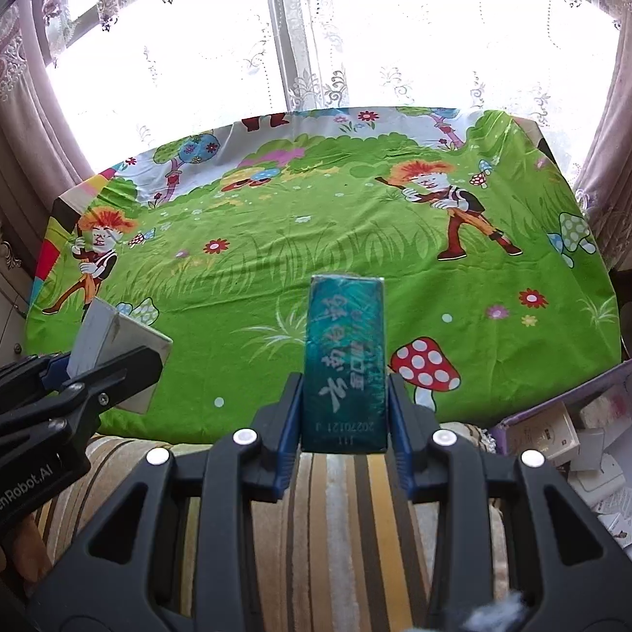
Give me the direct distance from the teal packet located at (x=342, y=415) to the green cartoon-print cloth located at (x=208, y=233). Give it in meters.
0.392 m
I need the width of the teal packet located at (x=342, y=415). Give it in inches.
1.1 in
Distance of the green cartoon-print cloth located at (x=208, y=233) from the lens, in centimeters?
40.2 cm
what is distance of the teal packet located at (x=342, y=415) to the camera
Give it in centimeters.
9.9 cm
